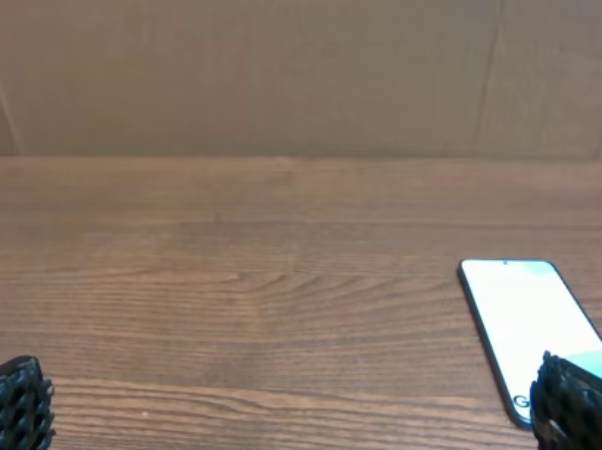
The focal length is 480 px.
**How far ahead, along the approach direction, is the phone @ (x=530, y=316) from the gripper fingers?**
~197 millimetres

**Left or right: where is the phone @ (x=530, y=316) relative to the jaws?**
right

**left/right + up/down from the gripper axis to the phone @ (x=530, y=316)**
right: 177 millimetres, down: 138 millimetres

